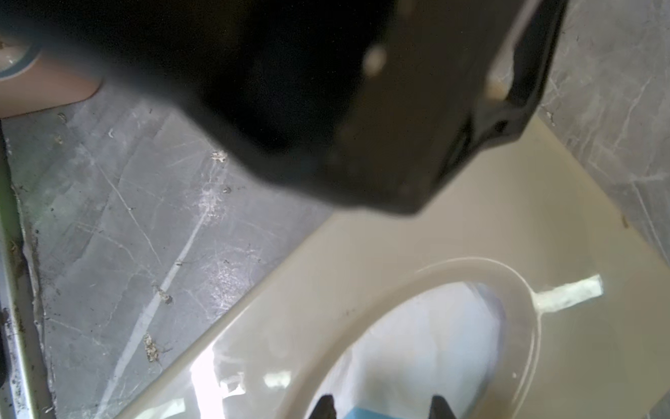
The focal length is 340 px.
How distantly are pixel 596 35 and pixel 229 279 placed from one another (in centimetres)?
26.4

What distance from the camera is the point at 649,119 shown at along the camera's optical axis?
0.189 metres

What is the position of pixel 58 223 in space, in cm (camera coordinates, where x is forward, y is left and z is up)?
(22.0, 15.9, -0.8)

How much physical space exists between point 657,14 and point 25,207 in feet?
1.313

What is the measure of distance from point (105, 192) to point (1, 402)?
0.121 m

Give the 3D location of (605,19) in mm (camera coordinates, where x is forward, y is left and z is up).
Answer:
(197, -170, 111)

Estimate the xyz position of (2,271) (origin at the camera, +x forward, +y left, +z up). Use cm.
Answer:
(22.0, 18.9, -3.4)

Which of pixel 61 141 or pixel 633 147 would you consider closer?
pixel 633 147

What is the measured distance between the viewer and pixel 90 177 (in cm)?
22.0

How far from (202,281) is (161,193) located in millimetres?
55

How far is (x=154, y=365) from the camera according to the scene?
0.207 metres

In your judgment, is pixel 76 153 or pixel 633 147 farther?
pixel 76 153

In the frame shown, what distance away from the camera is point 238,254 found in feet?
0.680

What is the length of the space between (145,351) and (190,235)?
0.218ft

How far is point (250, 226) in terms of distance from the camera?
208 mm

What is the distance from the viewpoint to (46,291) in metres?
0.217

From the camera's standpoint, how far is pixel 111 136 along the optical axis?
8.71 inches

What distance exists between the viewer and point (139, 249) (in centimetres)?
21.3

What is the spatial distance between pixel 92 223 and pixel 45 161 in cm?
4.5

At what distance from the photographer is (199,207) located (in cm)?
21.2
